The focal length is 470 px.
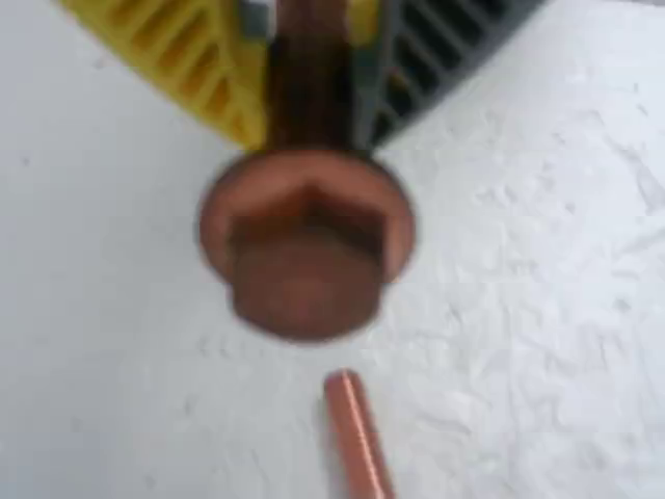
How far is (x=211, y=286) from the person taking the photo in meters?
0.238

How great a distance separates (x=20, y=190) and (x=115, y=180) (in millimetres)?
45

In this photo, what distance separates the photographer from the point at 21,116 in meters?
0.208

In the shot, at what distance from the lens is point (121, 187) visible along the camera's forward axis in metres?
0.219

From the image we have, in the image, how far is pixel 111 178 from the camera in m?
0.217

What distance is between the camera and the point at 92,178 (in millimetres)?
217

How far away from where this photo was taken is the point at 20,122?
0.209 meters

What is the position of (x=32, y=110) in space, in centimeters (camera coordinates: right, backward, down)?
(-12.6, -20.7, -5.8)

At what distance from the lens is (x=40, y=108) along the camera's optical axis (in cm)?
20.7

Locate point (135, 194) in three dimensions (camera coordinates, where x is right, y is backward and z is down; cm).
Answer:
(-8.6, -22.0, -2.3)

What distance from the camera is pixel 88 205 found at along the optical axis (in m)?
0.222

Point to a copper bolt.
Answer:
(307, 244)

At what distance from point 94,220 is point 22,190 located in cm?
3.4

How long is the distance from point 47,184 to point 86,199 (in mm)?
18

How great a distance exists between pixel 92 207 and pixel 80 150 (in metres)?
0.027
